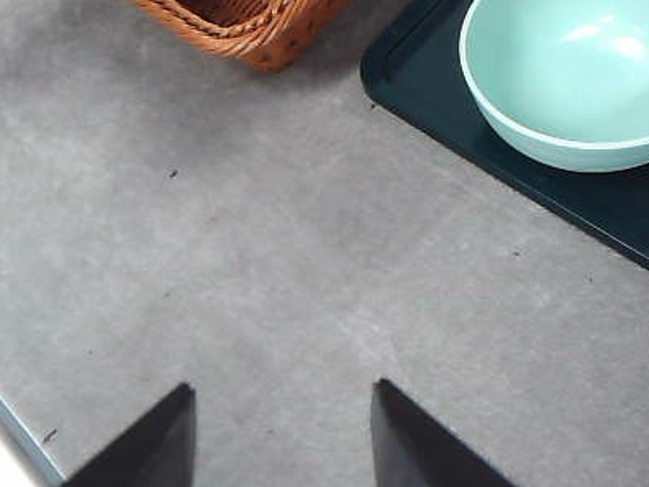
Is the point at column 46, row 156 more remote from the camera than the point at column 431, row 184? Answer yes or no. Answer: Yes.
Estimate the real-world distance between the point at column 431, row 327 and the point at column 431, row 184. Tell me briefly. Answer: Looks like 3.1 in.
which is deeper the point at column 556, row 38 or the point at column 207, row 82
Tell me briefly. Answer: The point at column 207, row 82 is deeper.
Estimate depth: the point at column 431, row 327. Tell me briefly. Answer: I'd estimate 13.9 in.
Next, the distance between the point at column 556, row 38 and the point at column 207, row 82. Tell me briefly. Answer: Roughly 8.0 in.
